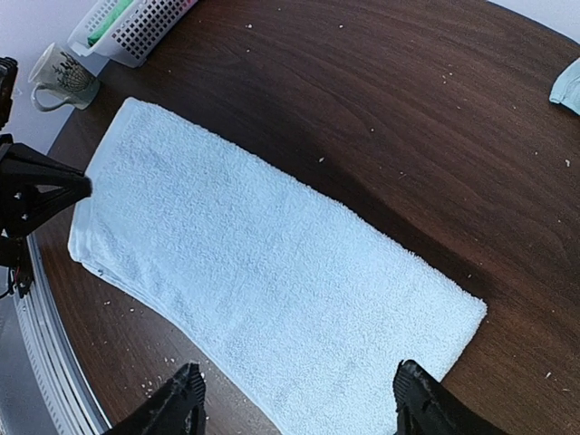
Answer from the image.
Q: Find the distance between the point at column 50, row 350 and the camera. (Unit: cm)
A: 36.0
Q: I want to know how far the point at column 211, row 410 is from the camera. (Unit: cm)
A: 24.2
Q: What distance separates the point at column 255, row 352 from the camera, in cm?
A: 23.3
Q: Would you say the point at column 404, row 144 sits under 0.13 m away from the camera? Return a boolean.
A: False
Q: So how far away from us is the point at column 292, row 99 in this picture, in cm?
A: 30.5
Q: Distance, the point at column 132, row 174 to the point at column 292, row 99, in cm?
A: 17.5
